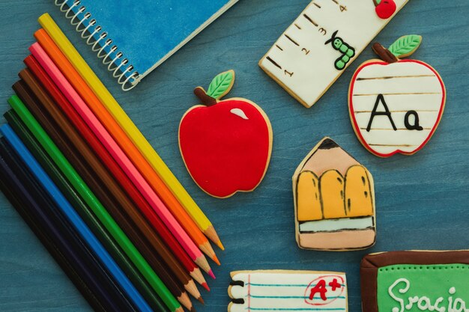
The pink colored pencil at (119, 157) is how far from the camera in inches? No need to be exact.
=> Close to 18 inches.
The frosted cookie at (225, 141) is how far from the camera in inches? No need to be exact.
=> Close to 18 inches.
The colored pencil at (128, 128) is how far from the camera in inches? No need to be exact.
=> Close to 18 inches.
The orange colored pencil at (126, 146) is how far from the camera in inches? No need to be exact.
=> Close to 18 inches.
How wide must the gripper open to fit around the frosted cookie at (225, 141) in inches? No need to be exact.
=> Somewhere near 2 inches.
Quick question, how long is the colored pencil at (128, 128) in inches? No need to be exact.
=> Best guess, 7 inches.
